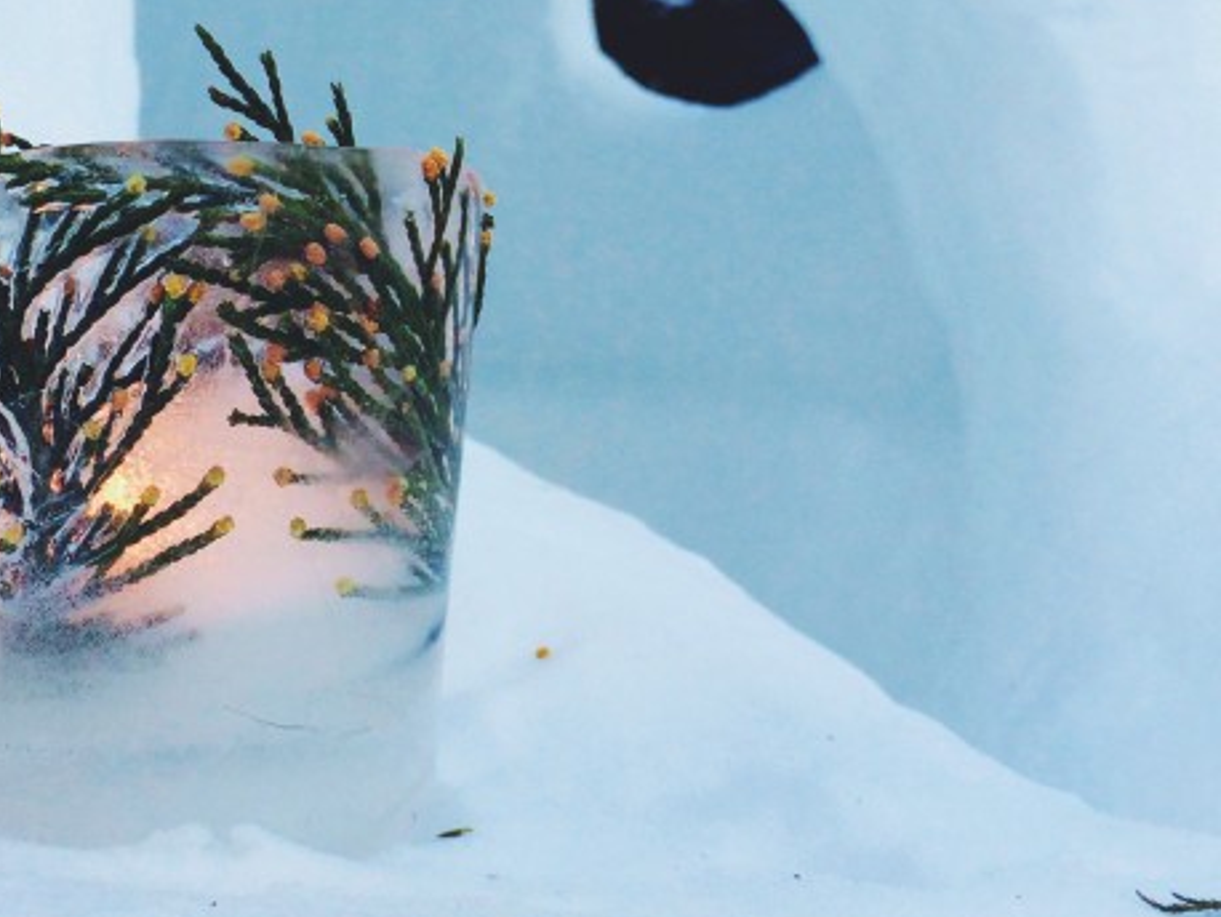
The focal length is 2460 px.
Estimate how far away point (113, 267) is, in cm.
55.1
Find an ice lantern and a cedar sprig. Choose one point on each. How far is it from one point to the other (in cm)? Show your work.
Ice lantern: pixel (155, 473), depth ≈ 55.8 cm
Cedar sprig: pixel (49, 353), depth ≈ 55.2 cm
Gap in the image plane ≈ 3.6 cm
Depth gap = 55.8 − 55.2 = 0.6 cm
Straight-line distance = √(gap in the image plane² + depth gap²) = √(3.6² + 0.6²) = 3.6 cm
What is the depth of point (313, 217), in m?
0.554
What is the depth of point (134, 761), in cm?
56.3
